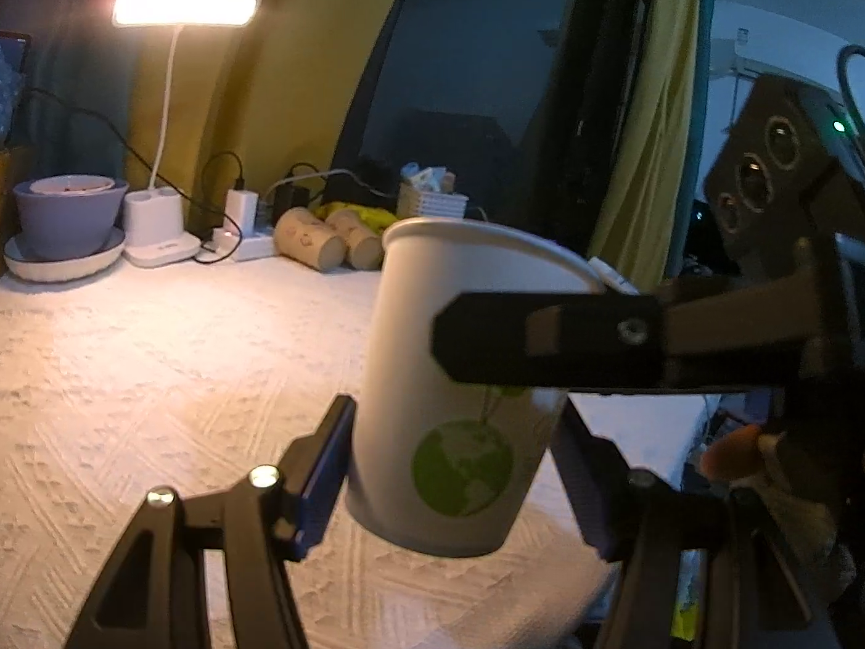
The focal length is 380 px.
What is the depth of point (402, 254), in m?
0.090
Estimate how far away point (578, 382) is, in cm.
6.4
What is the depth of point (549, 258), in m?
0.083
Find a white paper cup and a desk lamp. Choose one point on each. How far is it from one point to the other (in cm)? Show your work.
White paper cup: at (447, 457), depth: about 8.1 cm
Desk lamp: at (156, 232), depth: about 35.6 cm
Difference in the image plane: about 38.5 cm
Depth difference = 35.6 - 8.1 = 27.5 cm
Distance = sqrt(difference in the image plane^2 + depth difference^2) = sqrt(38.5^2 + 27.5^2) = 47.3 cm
